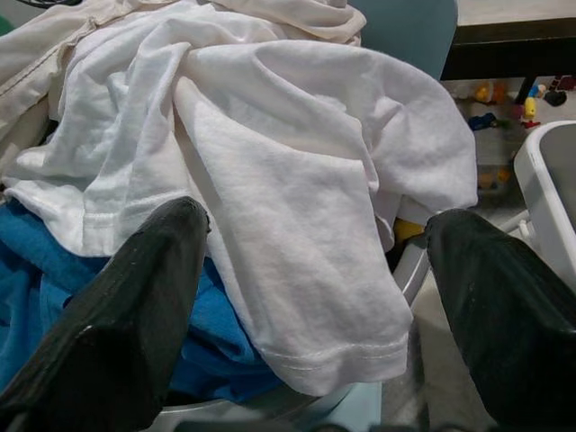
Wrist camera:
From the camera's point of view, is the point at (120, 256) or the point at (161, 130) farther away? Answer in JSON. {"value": "point at (161, 130)"}
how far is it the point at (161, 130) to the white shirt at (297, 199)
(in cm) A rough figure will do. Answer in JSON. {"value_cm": 5}
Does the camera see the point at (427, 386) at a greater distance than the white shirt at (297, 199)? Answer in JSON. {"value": true}
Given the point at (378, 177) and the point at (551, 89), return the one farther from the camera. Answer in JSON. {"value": "point at (551, 89)"}
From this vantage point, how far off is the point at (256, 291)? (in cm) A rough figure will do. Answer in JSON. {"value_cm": 12}
